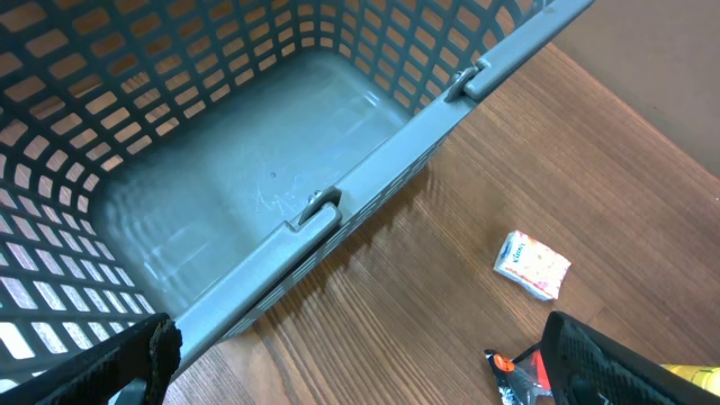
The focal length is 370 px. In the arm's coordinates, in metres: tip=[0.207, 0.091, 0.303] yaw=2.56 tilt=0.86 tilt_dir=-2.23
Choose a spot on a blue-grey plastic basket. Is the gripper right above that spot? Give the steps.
Blue-grey plastic basket: pixel (221, 124)
Where the gripper would land: (331, 352)
Gap right in the image ≈ -0.145 m
Gap up in the image ≈ 0.254 m
Image right, in the arm's axes = (cos(yaw), sin(yaw)) = (cos(2.56), sin(2.56)) = (-0.836, 0.549)
Image up, in the arm's axes = (-sin(yaw), cos(yaw)) = (-0.549, -0.836)
Move = gap right × image right + gap up × image up = -0.145 × (-0.836, 0.549) + 0.254 × (-0.549, -0.836) = (-0.018, -0.292) m
Target = tip + move = (0.207, 0.091) + (-0.018, -0.292) = (0.189, -0.201) m
Distance to move = √((-0.018)² + (-0.292)²) = 0.293 m
Lined up (within 0.02 m)? 0.293 ≥ 0.02, so no
